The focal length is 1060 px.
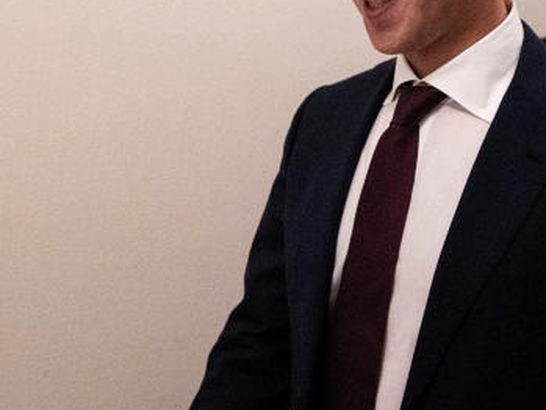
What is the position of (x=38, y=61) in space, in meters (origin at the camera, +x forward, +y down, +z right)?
(1.73, -0.24, -0.39)

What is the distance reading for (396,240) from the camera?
47.3 inches

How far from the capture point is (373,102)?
133cm

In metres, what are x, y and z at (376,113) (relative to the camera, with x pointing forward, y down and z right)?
(1.33, -0.11, 0.13)

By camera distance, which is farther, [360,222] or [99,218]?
[99,218]

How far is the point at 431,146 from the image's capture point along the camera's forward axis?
1241 millimetres

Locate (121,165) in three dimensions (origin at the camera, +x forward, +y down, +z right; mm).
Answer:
(1843, -70, -266)

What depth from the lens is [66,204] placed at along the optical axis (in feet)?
5.88

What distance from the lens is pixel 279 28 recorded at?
2011mm

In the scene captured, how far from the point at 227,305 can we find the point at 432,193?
863 millimetres

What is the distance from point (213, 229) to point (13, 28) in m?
0.53

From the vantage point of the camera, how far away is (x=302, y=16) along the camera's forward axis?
2038mm

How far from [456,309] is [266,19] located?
99 cm

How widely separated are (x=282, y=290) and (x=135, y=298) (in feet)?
1.97

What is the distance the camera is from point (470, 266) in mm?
1134

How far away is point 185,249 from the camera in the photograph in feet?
6.38

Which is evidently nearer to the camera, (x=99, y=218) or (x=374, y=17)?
(x=374, y=17)

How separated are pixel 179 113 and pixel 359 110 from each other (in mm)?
629

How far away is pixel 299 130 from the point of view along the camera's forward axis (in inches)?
55.0

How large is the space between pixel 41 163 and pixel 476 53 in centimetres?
82
